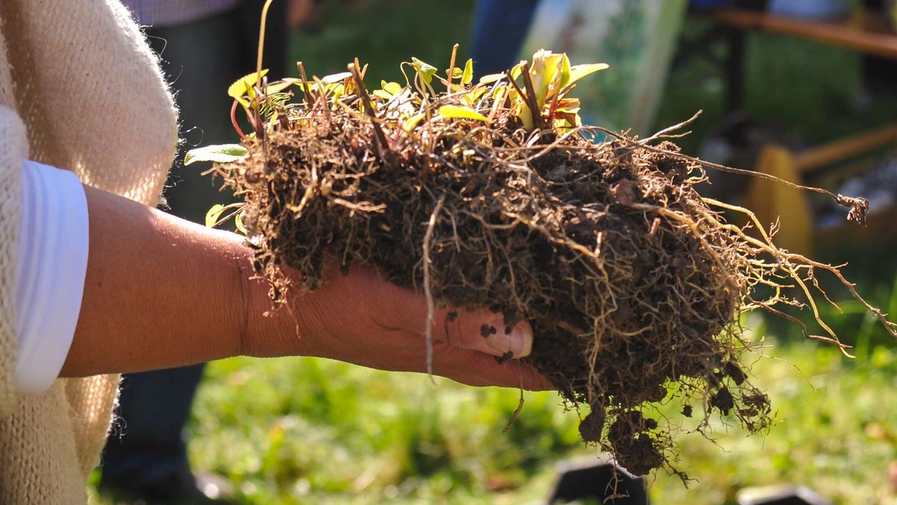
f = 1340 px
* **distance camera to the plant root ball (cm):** 70.7
